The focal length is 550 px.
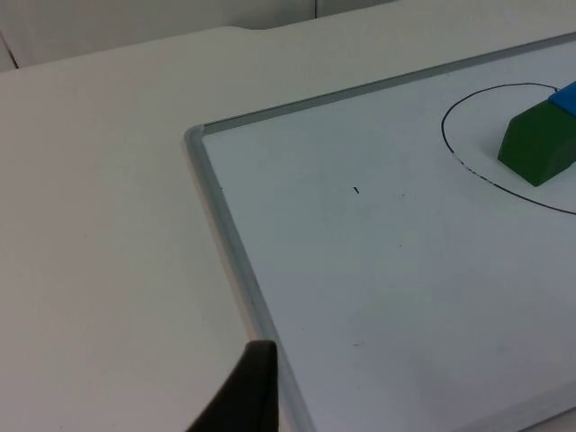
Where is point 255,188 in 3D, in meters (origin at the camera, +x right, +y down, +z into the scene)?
(-0.036, -0.036, 0.535)

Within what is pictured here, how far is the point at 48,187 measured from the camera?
0.542 m

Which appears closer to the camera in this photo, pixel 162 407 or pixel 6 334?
pixel 162 407

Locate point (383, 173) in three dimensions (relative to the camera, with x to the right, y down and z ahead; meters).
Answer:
(0.091, -0.052, 0.543)

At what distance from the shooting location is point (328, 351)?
1.371 feet

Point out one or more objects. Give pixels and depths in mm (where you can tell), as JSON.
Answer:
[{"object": "green cube", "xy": [540, 142], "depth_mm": 498}, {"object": "blue cube", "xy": [568, 98]}]

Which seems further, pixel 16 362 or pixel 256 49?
pixel 256 49

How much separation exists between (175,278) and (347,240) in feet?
0.500

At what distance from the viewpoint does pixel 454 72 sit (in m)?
0.650

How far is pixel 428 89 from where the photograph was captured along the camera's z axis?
0.630 meters

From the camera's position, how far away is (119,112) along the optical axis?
61.8 cm

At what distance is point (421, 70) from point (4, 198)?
47.1cm

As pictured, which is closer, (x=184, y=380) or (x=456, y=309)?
(x=184, y=380)

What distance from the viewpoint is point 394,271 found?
46.5 cm

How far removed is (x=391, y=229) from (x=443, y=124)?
0.162 metres

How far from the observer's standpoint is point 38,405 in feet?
1.300

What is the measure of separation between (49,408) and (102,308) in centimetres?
8.5

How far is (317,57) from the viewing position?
68.5cm
